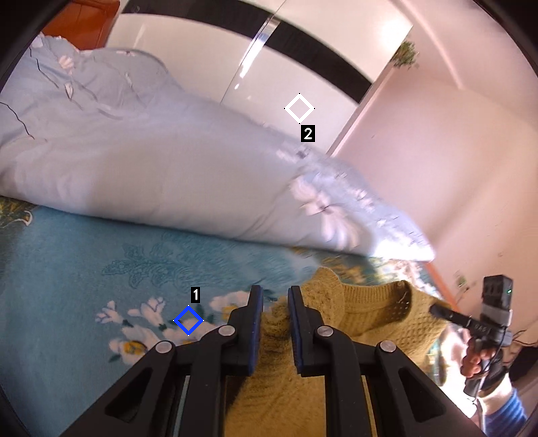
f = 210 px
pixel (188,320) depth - 205 millimetres
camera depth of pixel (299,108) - 1358 millimetres
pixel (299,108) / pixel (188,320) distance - 1604 millimetres
